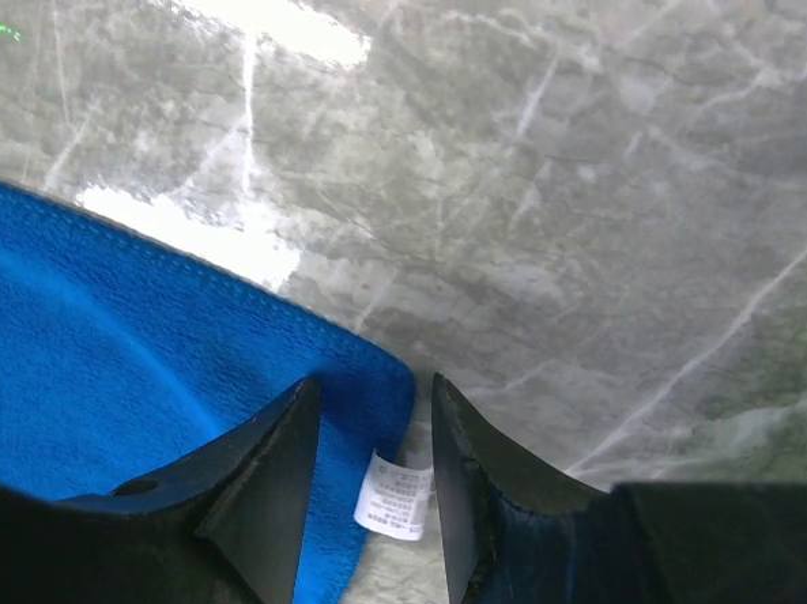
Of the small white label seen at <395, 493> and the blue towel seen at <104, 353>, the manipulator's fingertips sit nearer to the small white label.
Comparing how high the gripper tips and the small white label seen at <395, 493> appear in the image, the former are higher.
